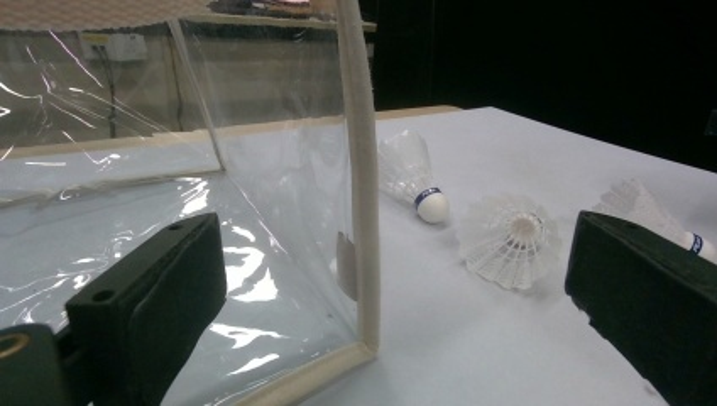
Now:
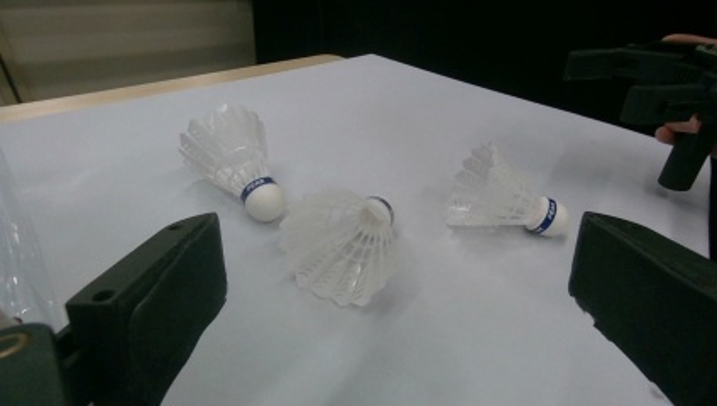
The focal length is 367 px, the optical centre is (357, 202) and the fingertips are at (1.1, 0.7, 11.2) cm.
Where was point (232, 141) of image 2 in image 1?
[411, 158]
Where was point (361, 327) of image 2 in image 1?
[523, 305]
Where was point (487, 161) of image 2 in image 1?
[630, 194]
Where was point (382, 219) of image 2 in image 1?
[535, 229]
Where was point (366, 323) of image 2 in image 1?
[527, 304]
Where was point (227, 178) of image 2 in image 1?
[404, 186]
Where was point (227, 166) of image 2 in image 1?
[405, 177]
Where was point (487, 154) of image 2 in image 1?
[628, 189]
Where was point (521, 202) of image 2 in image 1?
[666, 231]
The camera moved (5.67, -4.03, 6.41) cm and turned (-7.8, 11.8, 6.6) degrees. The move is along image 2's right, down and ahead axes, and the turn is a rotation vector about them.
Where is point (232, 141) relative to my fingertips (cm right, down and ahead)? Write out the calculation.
In image 1: (411, 158)
Lens distortion: small
Corrected for the turn = (411, 158) rotated by (7.8, -11.8, -6.6) degrees = (327, 105)
Shift in x = 327 - 232 = 95 px
Pixels from centre = 327 - 357 = -30 px
Depth = (focal length · move right - pixels from centre · move ahead) / shift = (367 · 5.67 - (-30) · 6.41) / 95 = (2080.89 - (-192.3)) / 95 = 2273.19 / 95 = 23.9 cm
Right of the camera = (x - centre x) · depth / focal length = (232 - 357) · 23.9 / 367 = -8.1 cm
Down from the camera = (y - centre y) · depth / focal length = (141 - 202) · 23.9 / 367 = -4.0 cm
From the fingertips = (right, down, depth) - fingertips = (-8.1, -4.0, 23.9) - (1.1, 0.7, 11.2) = (-9.2, -4.7, 12.7) cm
Would closing now pinch that exact spot? no
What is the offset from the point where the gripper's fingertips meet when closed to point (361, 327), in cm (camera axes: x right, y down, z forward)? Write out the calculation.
In image 1: (523, 305)
Lens distortion: small
Corrected for the turn = (523, 305) rotated by (7.8, -11.8, -6.6) degrees = (443, 234)
Shift in y = 234 - 327 = -93 px
Pixels from centre = 234 - 202 = 32 px
Depth = (focal length · move down - pixels from centre · move ahead) / shift = (367 · (-4.03) - 32 · 6.41) / (-93) = (-1479.01 - 205.12) / (-93) = -1684.13 / (-93) = 18.1 cm
Right of the camera = (x - centre x) · depth / focal length = (361 - 357) · 18.1 / 367 = 0.2 cm
Down from the camera = (y - centre y) · depth / focal length = (327 - 202) · 18.1 / 367 = 6.2 cm
From the fingertips = (right, down, depth) - fingertips = (0.2, 6.2, 18.1) - (1.1, 0.7, 11.2) = (-0.9, 5.5, 6.9) cm
Would closing now pinch that exact spot? no
